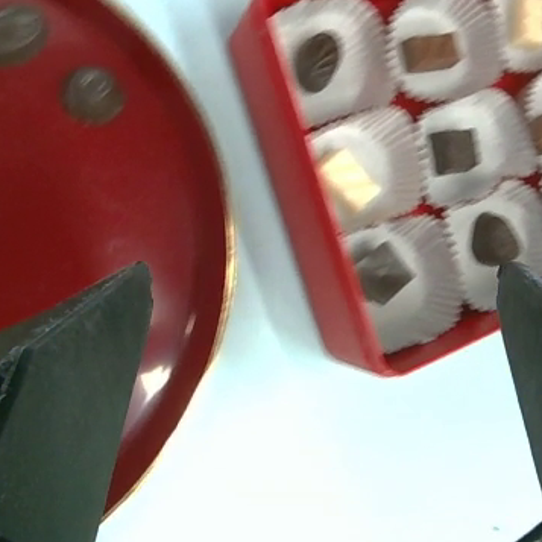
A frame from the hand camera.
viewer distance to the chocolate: 36.1 cm.
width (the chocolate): 2.6 cm.
